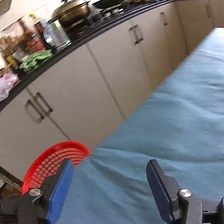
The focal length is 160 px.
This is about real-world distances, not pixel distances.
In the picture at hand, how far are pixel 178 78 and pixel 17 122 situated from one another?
71.1 centimetres

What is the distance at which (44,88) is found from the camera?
0.71 meters

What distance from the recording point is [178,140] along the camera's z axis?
18.4 cm

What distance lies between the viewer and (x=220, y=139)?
15.8 cm

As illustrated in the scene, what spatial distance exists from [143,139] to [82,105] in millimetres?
715

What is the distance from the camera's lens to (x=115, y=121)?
1092 millimetres

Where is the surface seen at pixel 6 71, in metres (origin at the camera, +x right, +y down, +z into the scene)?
(-0.497, -0.198, 0.592)

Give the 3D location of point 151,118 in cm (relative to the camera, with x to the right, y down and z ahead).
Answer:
(6.0, 0.9, 22.8)

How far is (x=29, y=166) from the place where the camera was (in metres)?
0.75

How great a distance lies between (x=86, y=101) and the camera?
89.0 centimetres

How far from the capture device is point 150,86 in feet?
4.10

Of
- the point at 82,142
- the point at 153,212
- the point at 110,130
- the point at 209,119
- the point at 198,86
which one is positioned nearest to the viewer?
the point at 153,212

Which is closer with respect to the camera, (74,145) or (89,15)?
(74,145)

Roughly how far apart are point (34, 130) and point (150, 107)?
671 mm

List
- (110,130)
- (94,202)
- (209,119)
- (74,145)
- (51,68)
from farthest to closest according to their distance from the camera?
1. (110,130)
2. (51,68)
3. (74,145)
4. (209,119)
5. (94,202)

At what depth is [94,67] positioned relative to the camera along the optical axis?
86.4cm

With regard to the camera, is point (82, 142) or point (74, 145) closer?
point (74, 145)

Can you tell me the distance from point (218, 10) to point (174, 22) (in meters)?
0.49

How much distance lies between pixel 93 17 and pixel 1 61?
0.84m

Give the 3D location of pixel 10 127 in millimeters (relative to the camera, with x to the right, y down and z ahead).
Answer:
(-489, 70, 636)

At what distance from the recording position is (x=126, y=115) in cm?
115.4

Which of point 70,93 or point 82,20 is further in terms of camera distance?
point 82,20

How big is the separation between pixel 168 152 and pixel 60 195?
14.0 centimetres
